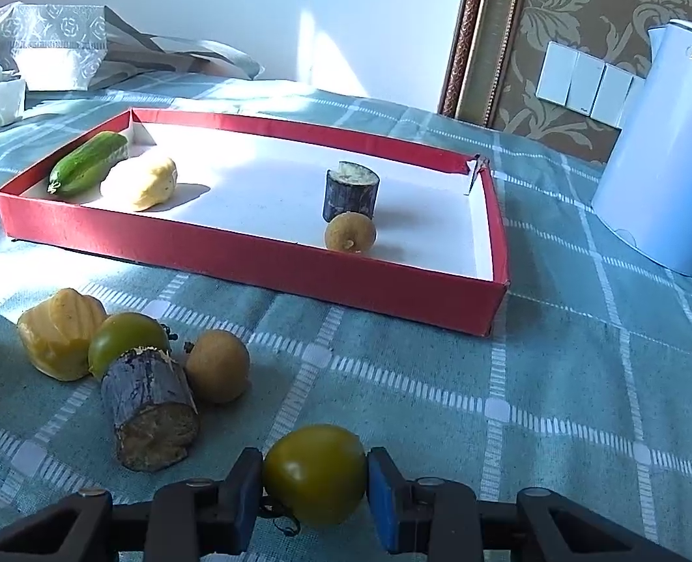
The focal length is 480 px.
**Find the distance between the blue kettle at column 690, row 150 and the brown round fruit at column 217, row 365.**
43.3cm.

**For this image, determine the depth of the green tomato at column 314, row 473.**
12.4cm.

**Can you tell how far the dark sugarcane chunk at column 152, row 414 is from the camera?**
15.4cm.

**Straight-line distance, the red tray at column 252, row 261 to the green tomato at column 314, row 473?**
14.7cm.

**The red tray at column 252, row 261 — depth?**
25.1cm.

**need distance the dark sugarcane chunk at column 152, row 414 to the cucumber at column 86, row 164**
23.9cm.

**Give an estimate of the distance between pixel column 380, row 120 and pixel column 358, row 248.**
32.6cm.

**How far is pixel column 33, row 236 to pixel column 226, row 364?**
18.1cm.

